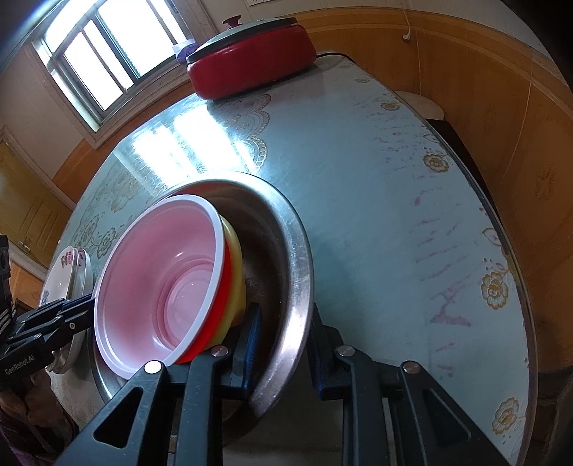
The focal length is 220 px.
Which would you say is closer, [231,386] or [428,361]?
[231,386]

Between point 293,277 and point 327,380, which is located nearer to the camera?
point 327,380

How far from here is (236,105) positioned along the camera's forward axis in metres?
0.371

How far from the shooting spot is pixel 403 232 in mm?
142

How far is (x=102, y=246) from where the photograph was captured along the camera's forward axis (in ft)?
0.917

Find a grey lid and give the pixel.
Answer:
[243,34]

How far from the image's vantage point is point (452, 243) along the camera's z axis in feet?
0.407

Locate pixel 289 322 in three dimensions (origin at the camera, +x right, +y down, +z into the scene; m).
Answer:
(0.003, 0.027, 0.079)

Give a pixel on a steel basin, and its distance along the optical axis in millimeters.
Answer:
(297, 272), 89 millimeters

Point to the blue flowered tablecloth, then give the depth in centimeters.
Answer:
[393, 200], 15.7 centimeters

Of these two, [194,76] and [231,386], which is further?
[194,76]

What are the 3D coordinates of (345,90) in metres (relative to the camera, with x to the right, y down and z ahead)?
(0.103, -0.263, 0.281)

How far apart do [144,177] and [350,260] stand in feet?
1.277

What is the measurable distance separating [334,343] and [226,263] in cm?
5.7

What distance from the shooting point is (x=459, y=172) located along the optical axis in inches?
5.83

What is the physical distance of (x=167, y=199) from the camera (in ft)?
0.435

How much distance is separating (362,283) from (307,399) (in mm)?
81

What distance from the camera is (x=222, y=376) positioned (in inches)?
2.62

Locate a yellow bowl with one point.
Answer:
[236, 272]

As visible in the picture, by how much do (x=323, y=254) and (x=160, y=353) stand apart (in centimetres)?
13.1

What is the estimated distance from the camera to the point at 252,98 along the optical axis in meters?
0.367
